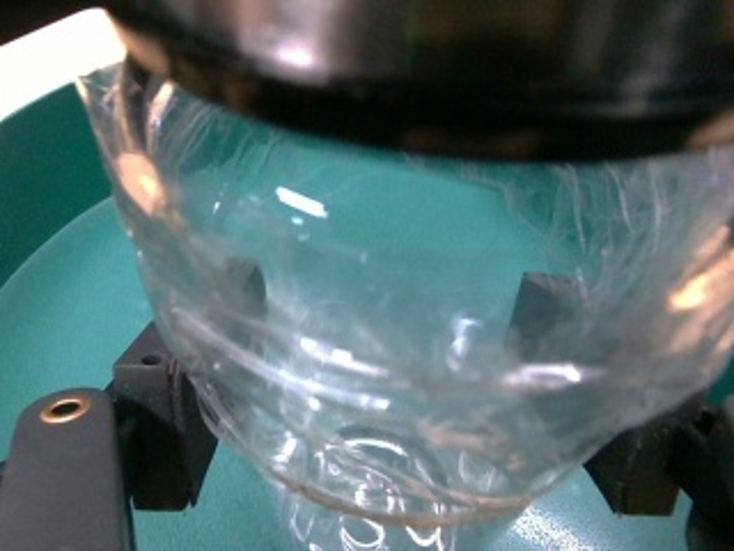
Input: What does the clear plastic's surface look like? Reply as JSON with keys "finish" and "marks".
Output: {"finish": "shiny", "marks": "fine scratch-like lines"}
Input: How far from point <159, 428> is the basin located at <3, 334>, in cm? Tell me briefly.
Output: About 16.0 centimeters, straight-line.
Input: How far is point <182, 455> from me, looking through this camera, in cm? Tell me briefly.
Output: The depth is 7.0 centimeters.
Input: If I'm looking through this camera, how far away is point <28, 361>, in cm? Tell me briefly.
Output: Estimated at 17.9 centimeters.
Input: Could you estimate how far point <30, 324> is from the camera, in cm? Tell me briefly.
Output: 18.9 centimeters.
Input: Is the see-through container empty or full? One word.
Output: Empty
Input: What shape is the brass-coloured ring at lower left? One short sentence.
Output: It is round.
